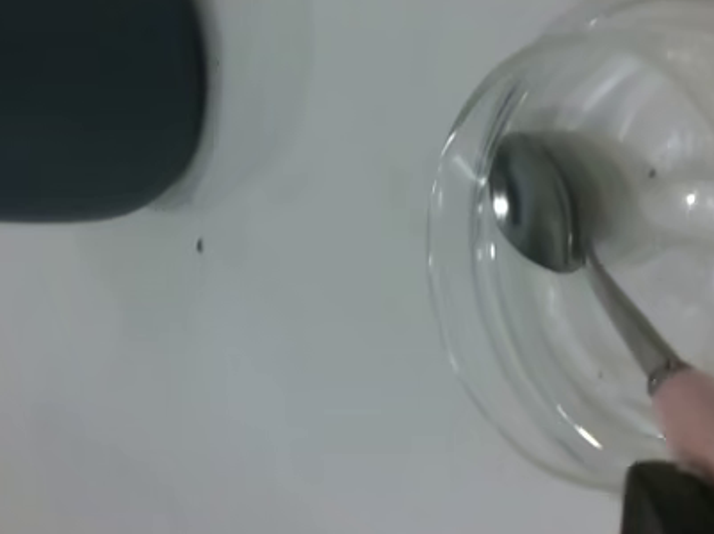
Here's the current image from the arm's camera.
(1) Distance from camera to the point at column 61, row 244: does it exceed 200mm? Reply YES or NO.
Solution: YES.
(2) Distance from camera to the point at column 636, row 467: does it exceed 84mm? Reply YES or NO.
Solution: YES.
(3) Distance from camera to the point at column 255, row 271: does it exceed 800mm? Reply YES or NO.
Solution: NO.
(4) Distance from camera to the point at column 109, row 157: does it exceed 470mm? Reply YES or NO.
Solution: NO.
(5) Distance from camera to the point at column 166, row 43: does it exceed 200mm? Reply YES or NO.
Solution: YES.
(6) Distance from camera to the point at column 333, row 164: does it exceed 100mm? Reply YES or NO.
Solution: YES.
